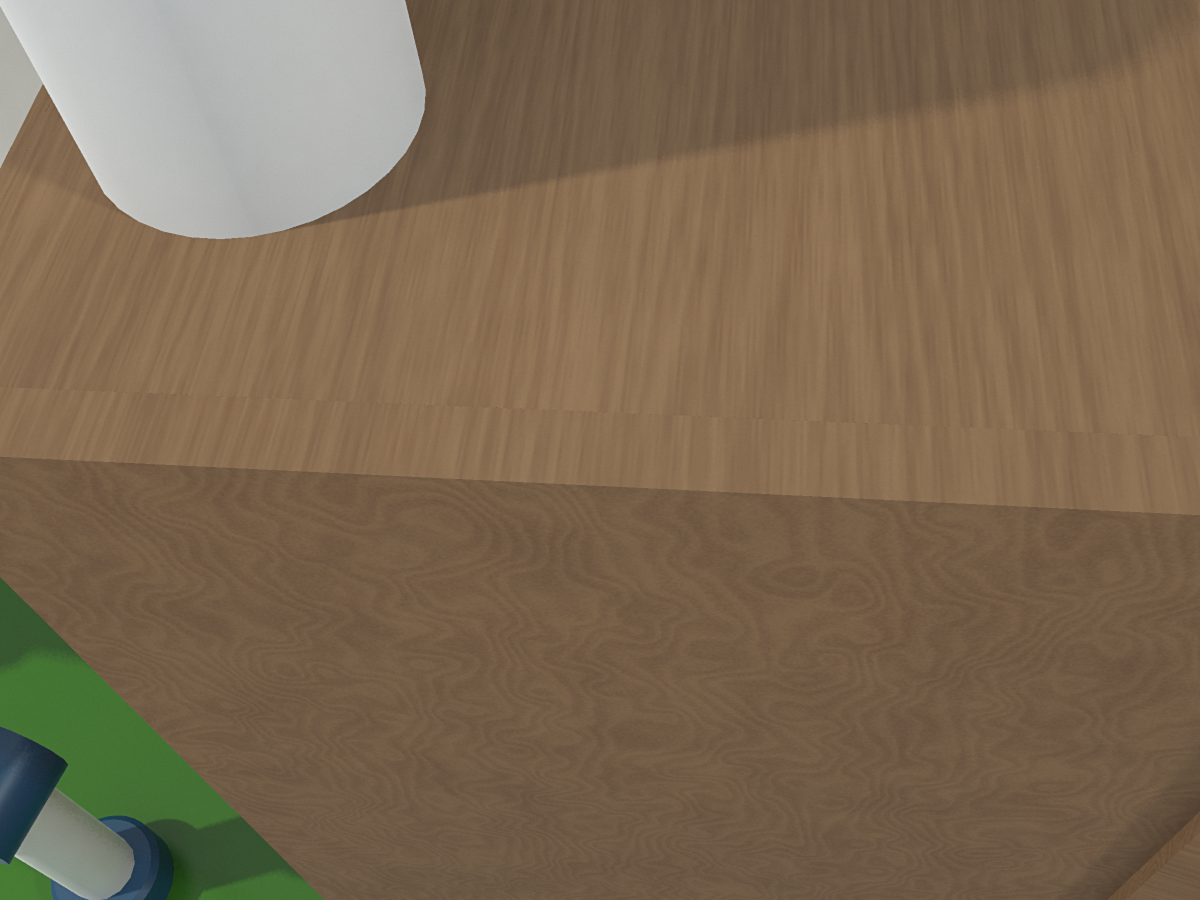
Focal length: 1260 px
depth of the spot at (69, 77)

9.0 inches.

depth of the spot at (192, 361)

9.4 inches.

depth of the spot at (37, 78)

99.5 inches.

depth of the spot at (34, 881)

33.3 inches.

